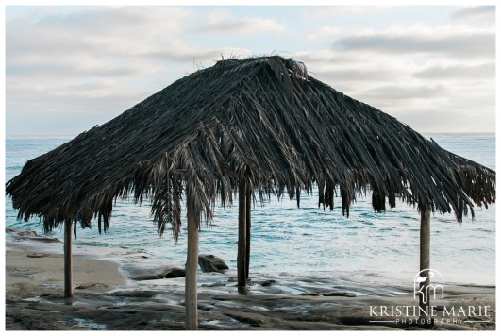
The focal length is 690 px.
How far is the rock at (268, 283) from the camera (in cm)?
1010.9
